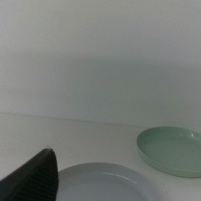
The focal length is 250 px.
[request] how far is it the grey bowl at [104, 181] to the surface at [23, 73]
Answer in inches. No need to be exact.
[reply] 14 in or so.
[request] how far is it the surface at [175, 144] to the surface at [102, 174]
Answer in inches. No need to be exact.
[reply] 9 in or so.
[request] how far is it the surface at [188, 40] to the surface at [150, 32]
Answer in inches. No need to be exact.
[reply] 4 in or so.
[request] how far is it the surface at [11, 176] to the surface at [127, 133]
Answer in inches. No need to be exact.
[reply] 21 in or so.
[request] Tell me: the grey bowl at [104, 181] or the surface at [175, 144], which is nearer the camera?
[reply] The grey bowl at [104, 181].
[request] What's the z-distance of the surface at [11, 176] from the camera? Answer in inches. No need to be exact.
[reply] That's 4 in.
[request] Need the closer of the surface at [23, 73] and the surface at [102, 174] to the camera.
[reply] The surface at [102, 174] sits closer.
[request] What depth would a depth sensor at the camera report for the surface at [150, 32]? Answer in inches. No need to be exact.
[reply] Roughly 23 in.
